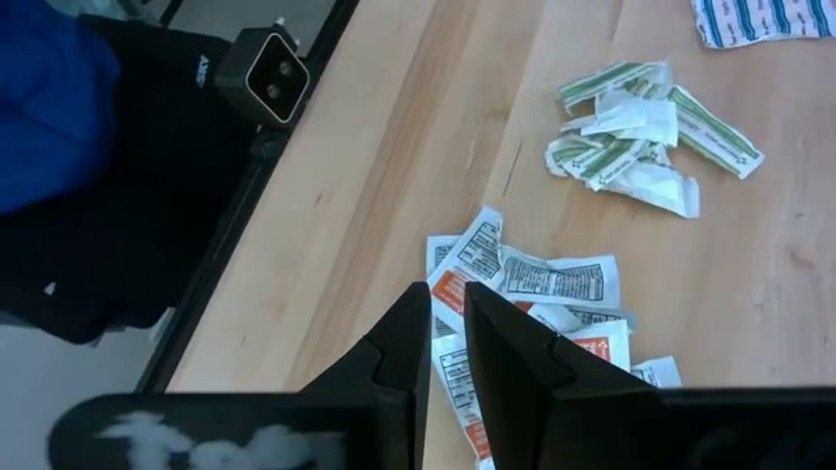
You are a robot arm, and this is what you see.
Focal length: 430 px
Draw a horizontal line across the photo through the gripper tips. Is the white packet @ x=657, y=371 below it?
Yes.

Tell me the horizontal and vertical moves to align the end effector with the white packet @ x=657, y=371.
Right 91 millimetres, down 62 millimetres.

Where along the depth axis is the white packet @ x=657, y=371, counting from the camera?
About 178 millimetres.

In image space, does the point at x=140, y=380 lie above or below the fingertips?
Below.

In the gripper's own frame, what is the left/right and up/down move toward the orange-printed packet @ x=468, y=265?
Right 15 millimetres, down 37 millimetres.

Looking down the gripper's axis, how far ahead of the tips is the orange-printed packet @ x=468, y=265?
About 100 millimetres.

